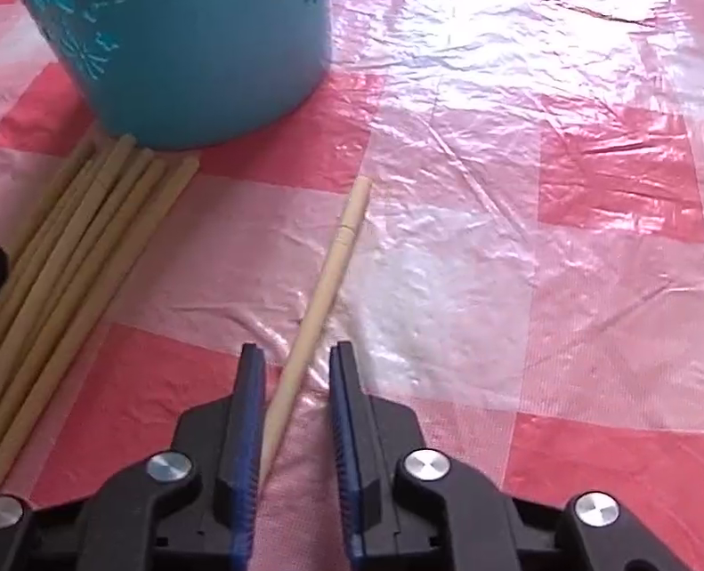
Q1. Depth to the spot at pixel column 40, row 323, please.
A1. 14.6 centimeters

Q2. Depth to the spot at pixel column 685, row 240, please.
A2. 14.0 centimeters

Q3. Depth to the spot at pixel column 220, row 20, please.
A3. 13.7 centimeters

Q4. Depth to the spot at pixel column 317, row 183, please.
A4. 16.5 centimeters

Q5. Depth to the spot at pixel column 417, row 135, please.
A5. 17.1 centimeters

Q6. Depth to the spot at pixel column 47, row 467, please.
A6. 12.3 centimeters

